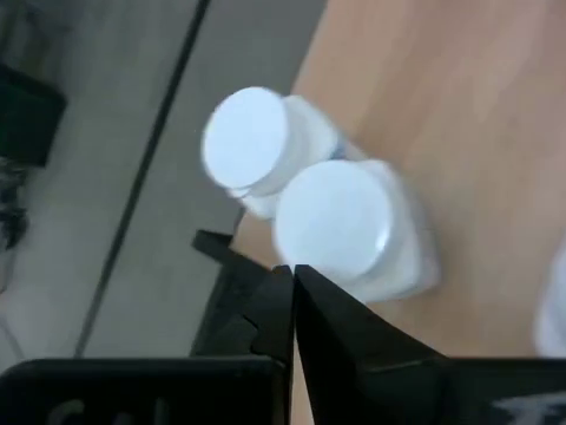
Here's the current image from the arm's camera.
Tell me if the spot at pixel (555, 181) is beyond 0.38 meters from the camera. no
What's the depth of the spot at pixel (64, 150) in this frame? Reply in plain English. 2.09 meters, roughly.
Report the depth value at the spot at pixel (203, 180). Reply in plain English. Roughly 1.53 meters from the viewpoint.
Need the farther of the spot at pixel (252, 149) and the spot at pixel (149, 337) from the camera. Reply in plain English. The spot at pixel (149, 337) is further.
Can you tell how far the spot at pixel (197, 181) is from the camera? Reply in plain English. It's about 1.54 meters away.
Find the distance between the spot at pixel (281, 291) and the camera. Reply in plain English. The depth is 0.09 meters.
